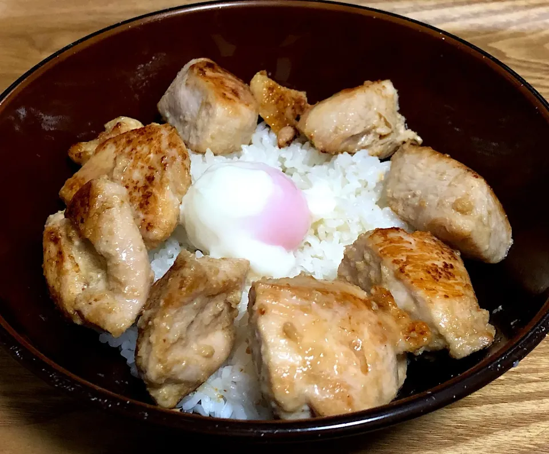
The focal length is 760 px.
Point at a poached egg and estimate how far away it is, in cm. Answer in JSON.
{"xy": [247, 216], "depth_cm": 27.5}
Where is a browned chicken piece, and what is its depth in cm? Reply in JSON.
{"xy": [329, 346], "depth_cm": 22.1}
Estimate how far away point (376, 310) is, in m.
0.234
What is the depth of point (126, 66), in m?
0.304
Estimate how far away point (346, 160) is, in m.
0.307
